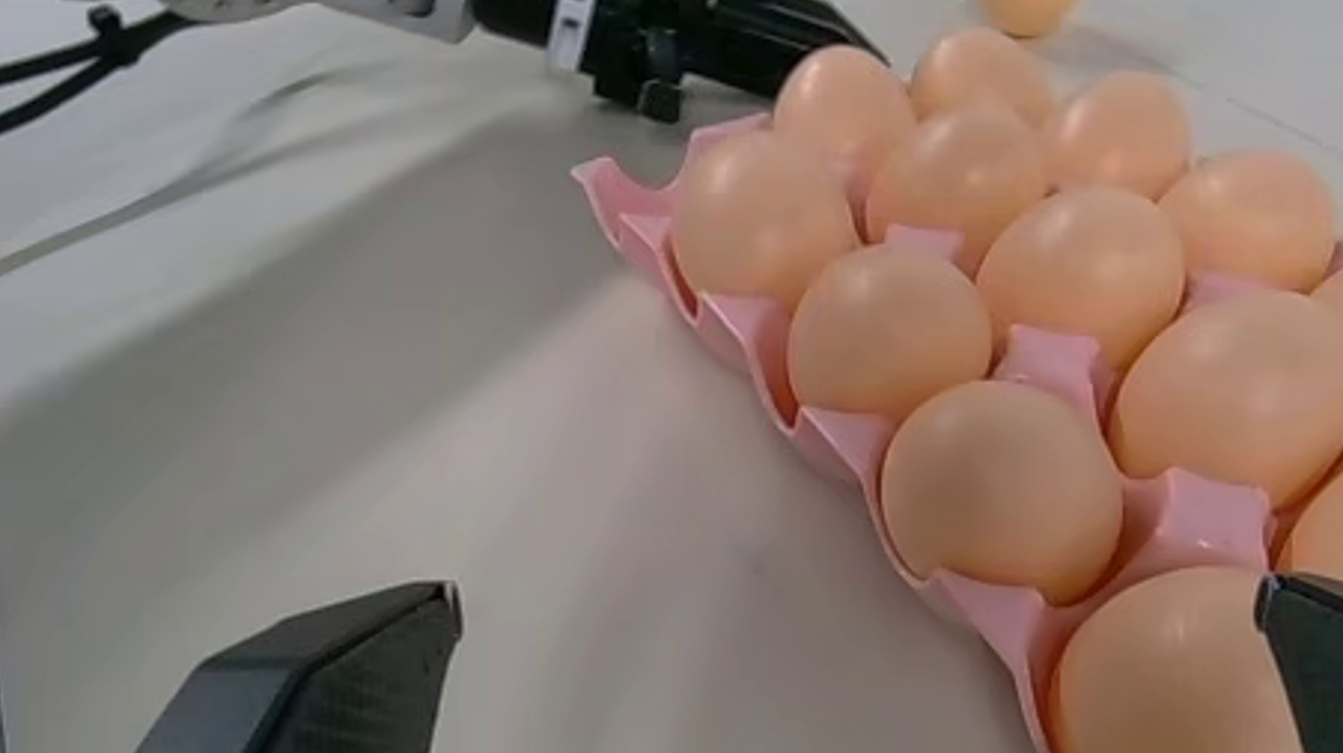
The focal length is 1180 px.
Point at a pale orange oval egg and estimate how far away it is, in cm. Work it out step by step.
Position in the image: (996, 474)
Endpoints: (886, 464), (1120, 509)
Size in the image = sqrt((1120 - 886)^2 + (509 - 464)^2) = 238 px
Actual size: about 3.9 cm
Depth = focal length * actual size / size in the image = 1180 * 3.9 / 238 = 19.3 cm
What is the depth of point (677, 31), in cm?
35.5
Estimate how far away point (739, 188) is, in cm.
25.0
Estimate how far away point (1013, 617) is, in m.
0.18
